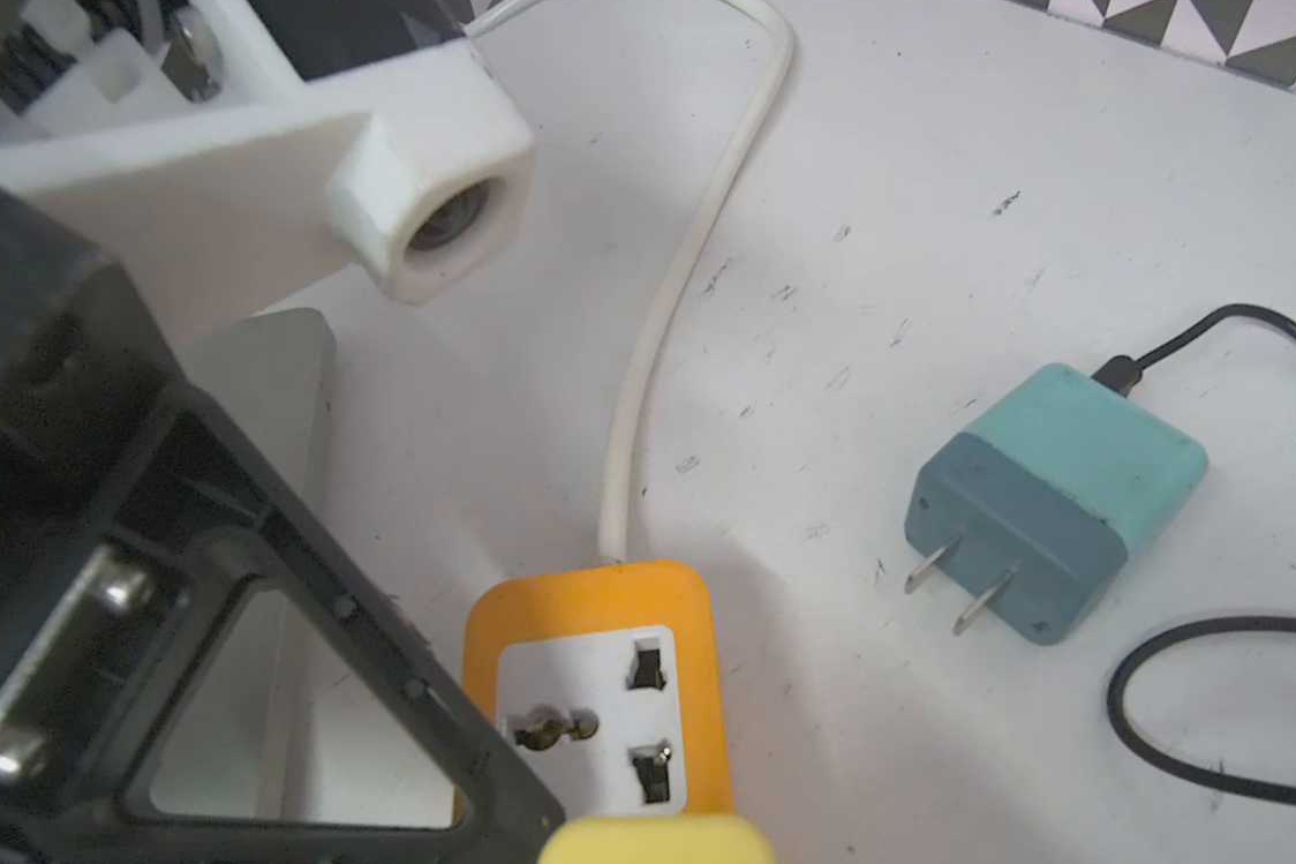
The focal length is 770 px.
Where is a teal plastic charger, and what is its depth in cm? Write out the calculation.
Pixel: (1050, 491)
Endpoints: (962, 586), (1130, 403)
Span in pixels = sqrt((1130 - 962)^2 + (586 - 403)^2) = 248 px
Actual span ≈ 5.4 cm
Depth = focal length * actual span / span in pixels = 770 * 5.4 / 248 = 16.8 cm
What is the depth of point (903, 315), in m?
0.241
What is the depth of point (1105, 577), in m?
0.155
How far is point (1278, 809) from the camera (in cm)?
15.3
